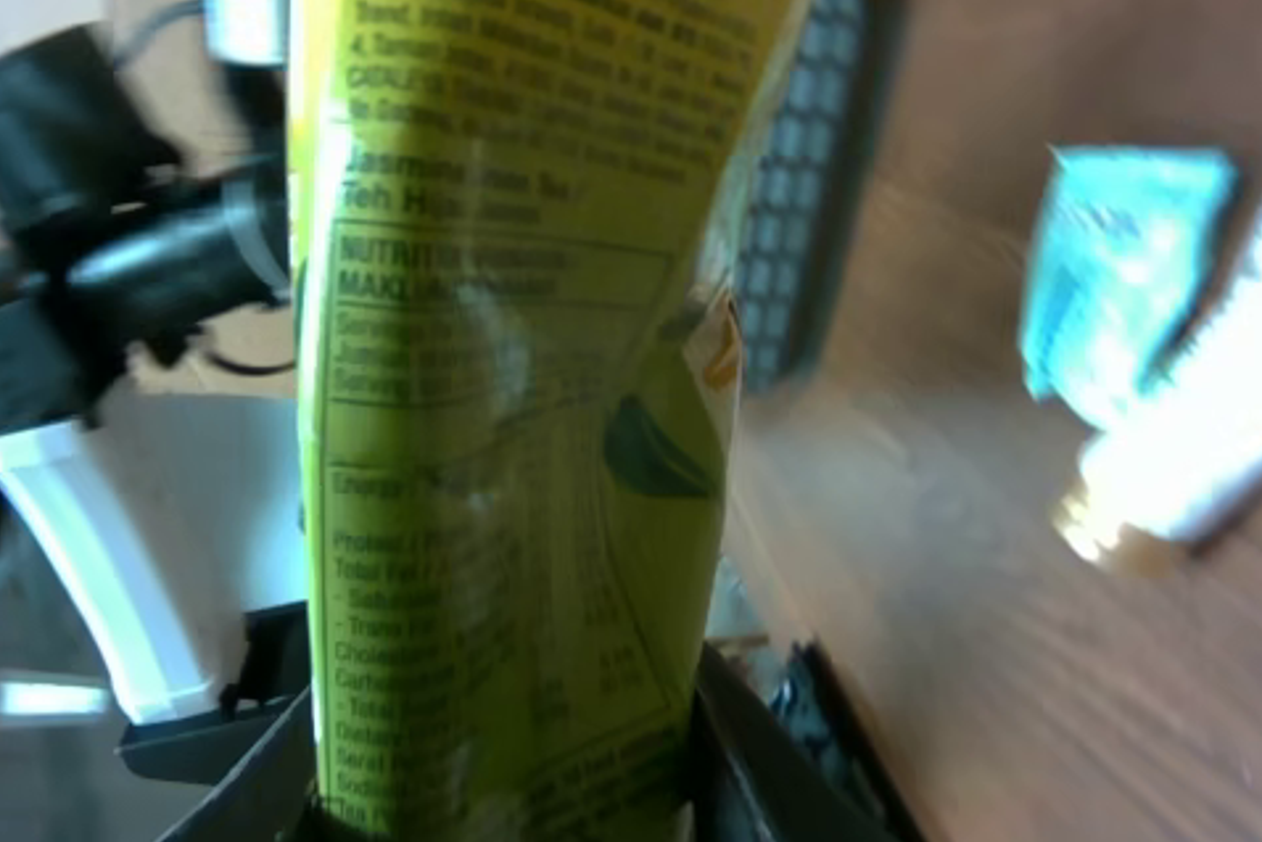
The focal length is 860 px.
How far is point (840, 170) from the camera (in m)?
0.670
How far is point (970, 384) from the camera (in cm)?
51.2
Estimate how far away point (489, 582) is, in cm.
6.9
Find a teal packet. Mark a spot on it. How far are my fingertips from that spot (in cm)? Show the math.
Where the fingertips would meet: pixel (526, 688), depth ≈ 9.5 cm
Teal packet: pixel (1131, 209), depth ≈ 37.2 cm
Ahead = object depth - fingertip depth = 37.2 - 9.5 = 27.7 cm
Right of the fingertips ≈ 26.5 cm
Down from the fingertips ≈ -10.7 cm
Straight-line distance = √(ahead² + right² + down²) = √(27.7² + 26.5² + (-10.7)²) = 39.8 cm
